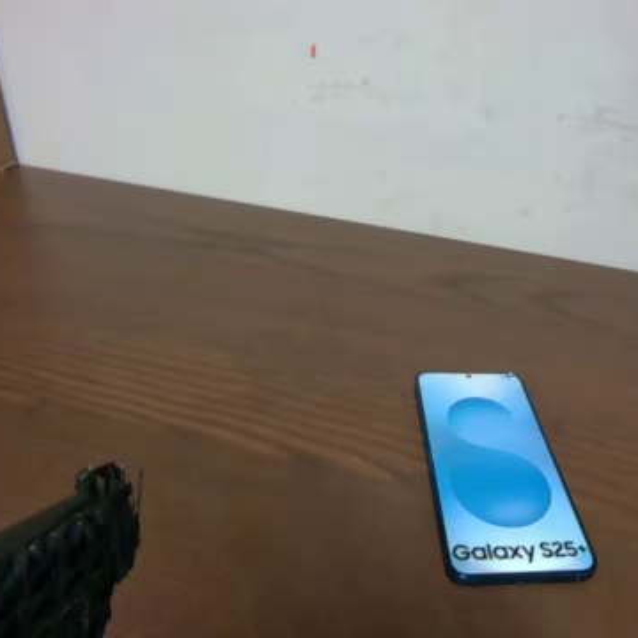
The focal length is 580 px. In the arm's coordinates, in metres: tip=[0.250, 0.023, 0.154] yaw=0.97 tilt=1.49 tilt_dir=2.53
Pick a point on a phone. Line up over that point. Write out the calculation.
Phone: pixel (504, 479)
Spot straight below the gripper: below the picture
Gap right in the picture ≈ 0.074 m
Gap up in the picture ≈ 0.165 m
Picture right, in the arm's axes = (cos(yaw), sin(yaw)) = (cos(0.97), sin(0.97)) = (0.565, 0.825)
Picture up, in the arm's axes = (-sin(yaw), cos(yaw)) = (-0.825, 0.565)
Move = gap right × picture right + gap up × picture up = 0.074 × (0.565, 0.825) + 0.165 × (-0.825, 0.565) = (-0.094, 0.154) m
Target = tip + move = (0.250, 0.023) + (-0.094, 0.154) = (0.156, 0.177) m
Distance to move = √((-0.094)² + 0.154²) = 0.180 m
Lined up to begin with (within 0.02 m)? 0.180 ≥ 0.02, so no
